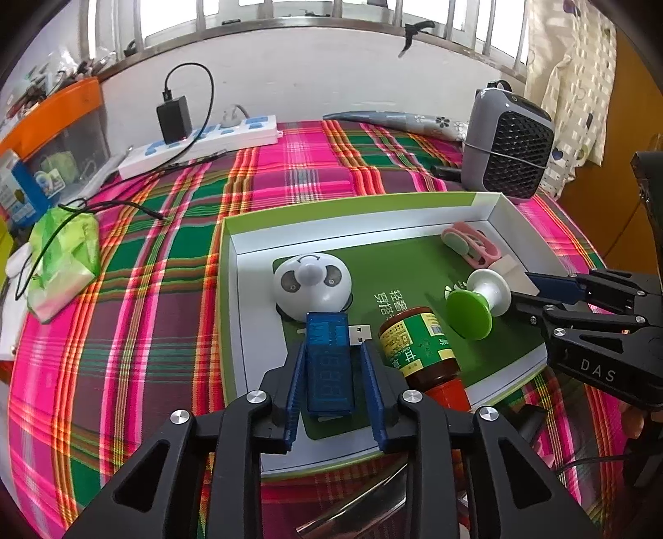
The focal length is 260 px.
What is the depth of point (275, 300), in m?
0.14
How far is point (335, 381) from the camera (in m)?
0.11
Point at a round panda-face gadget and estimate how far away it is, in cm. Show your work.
Pixel: (309, 283)
Edges: (274, 297), (349, 274)
Size in pixels = sqrt((349 - 274)**2 + (297 - 274)**2) = 78 px
Actual size ~ 4.4 cm
Depth = focal length * actual size / size in pixels = 260 * 4.4 / 78 = 14.7 cm
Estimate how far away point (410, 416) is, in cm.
7.1
